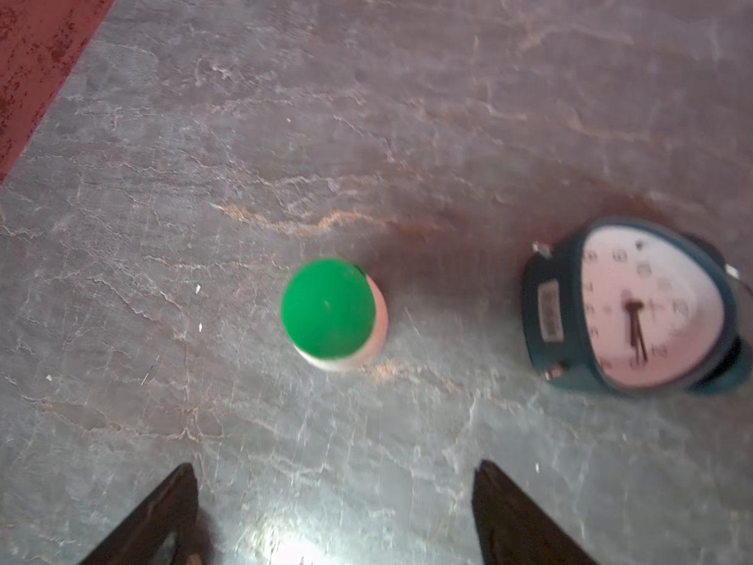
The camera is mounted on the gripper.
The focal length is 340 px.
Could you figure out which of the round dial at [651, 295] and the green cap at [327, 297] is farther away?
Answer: the round dial
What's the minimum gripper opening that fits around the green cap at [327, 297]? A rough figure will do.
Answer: about 0.04 m
